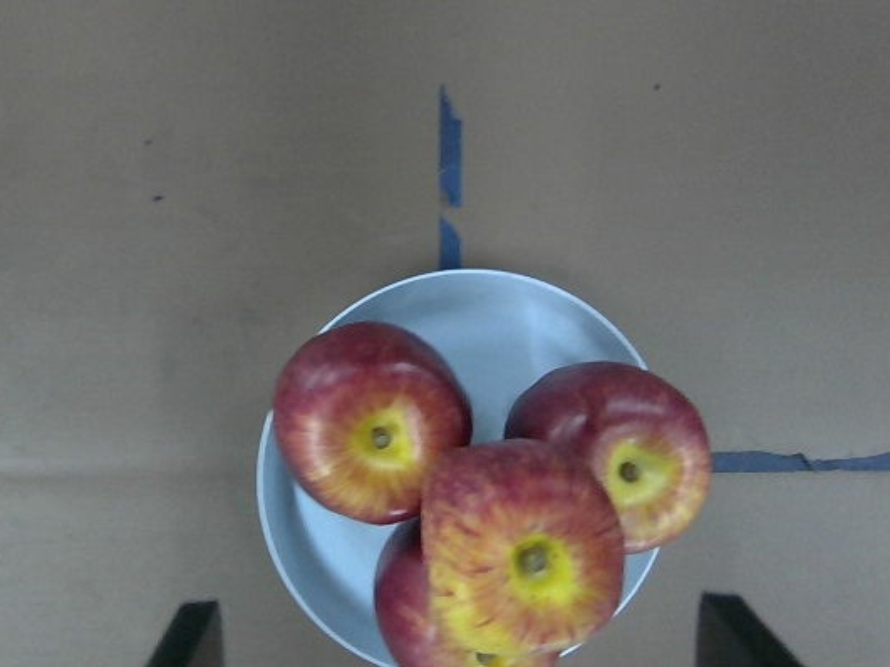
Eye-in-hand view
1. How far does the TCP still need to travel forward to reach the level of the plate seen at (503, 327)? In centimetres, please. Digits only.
18.9
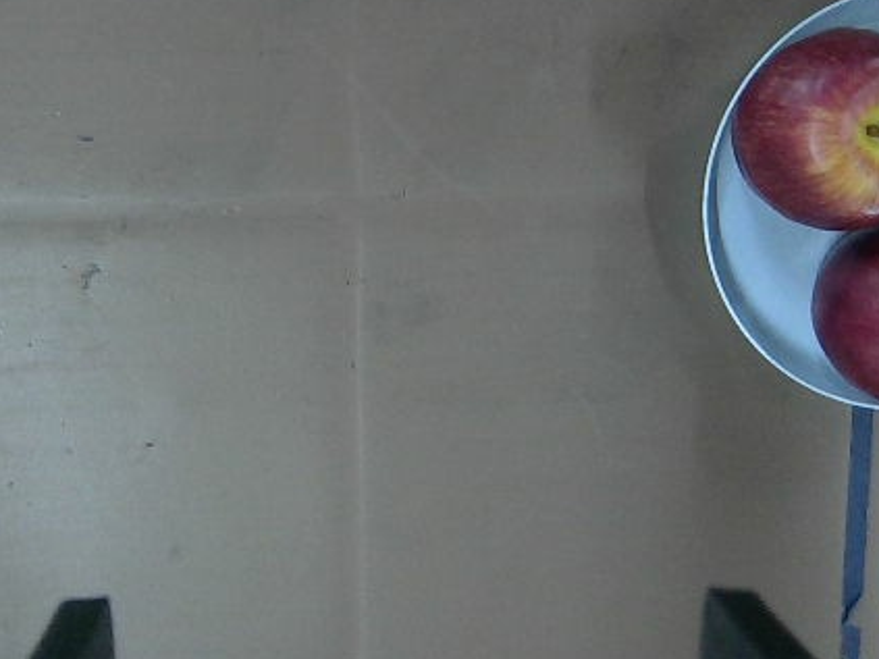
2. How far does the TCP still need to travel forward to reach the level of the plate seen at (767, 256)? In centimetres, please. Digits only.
26.9
